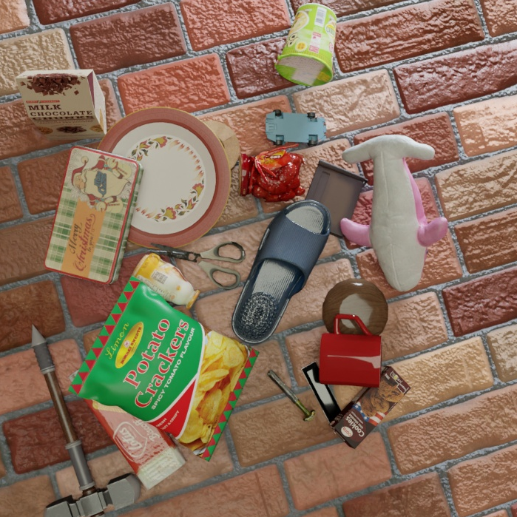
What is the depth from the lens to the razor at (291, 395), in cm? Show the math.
Edge pixels: (267, 373), (313, 418)
True size parallel to the image plane ≈ 10.7 cm
Size in the image = √((313 − 267)² + (418 − 373)²) = 64 px
Focal length ≈ 680 px
Depth = focal length × true size / size in the image = 680 × 10.7 / 64 = 113.7 cm
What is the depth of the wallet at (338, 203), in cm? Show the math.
Edge pixels: (356, 174), (331, 234)
True size parallel to the image plane ≈ 11.2 cm
Size in the image = √((356 − 331)² + (234 − 174)²) = 65 px
Depth = focal length × true size / size in the image = 680 × 11.2 / 65 = 117.2 cm
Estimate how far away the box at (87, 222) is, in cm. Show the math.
Edge pixels: (108, 153), (79, 278)
True size parallel to the image plane ≈ 20.5 cm
Size in the image = √((108 − 79)² + (278 − 153)²) = 128 px
Depth = focal length × true size / size in the image = 680 × 20.5 / 128 = 108.9 cm
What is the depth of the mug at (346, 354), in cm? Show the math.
Edge pixels: (349, 314), (349, 385)
True size parallel to the image plane ≈ 11.7 cm
Size in the image = 385 − 314 = 71 px
Depth = focal length × true size / size in the image = 680 × 11.7 / 71 = 112.1 cm
